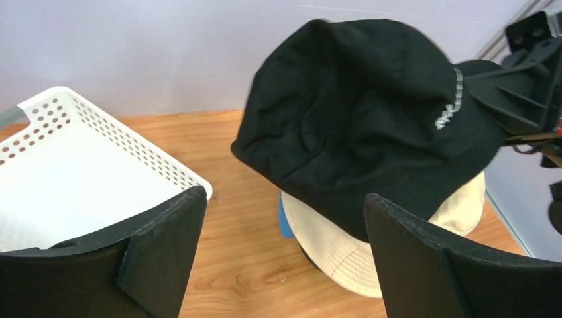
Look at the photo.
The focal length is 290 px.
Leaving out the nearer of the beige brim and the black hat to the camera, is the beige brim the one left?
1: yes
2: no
1
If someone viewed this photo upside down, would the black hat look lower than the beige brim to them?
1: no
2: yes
2
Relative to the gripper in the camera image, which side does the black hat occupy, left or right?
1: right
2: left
1
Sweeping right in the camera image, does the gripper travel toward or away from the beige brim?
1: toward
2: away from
1
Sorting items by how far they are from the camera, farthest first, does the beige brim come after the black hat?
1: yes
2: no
2
